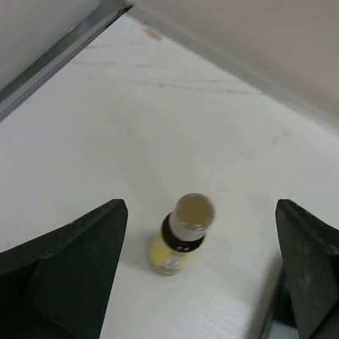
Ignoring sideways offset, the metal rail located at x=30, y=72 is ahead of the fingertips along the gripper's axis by 0.313 m.
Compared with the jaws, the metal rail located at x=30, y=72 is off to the left.
